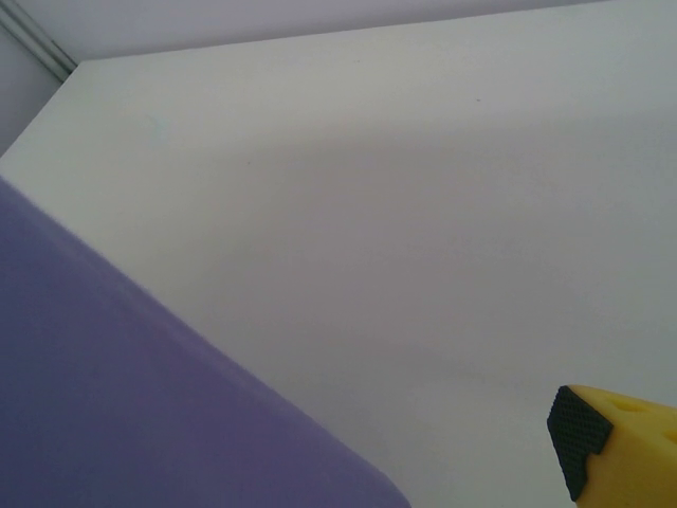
[request] Please report the distance between the lens and point [355, 118].
[reply] 35.4 centimetres
[request] Depth-wise, which is further back, point [392, 131] or point [347, 272]?
[reply] Point [392, 131]
[request] From this vantage point, how far off is point [107, 247]?
[reply] 38.0 centimetres
[request] Need depth of point [518, 189] from the camera.
[reply] 26.7 centimetres
[request] does point [204, 312] exceed 20 centimetres in distance from the camera
[reply] Yep
[request] How far does point [613, 80] lie from the point of view of this shot?
[reply] 28.5 centimetres
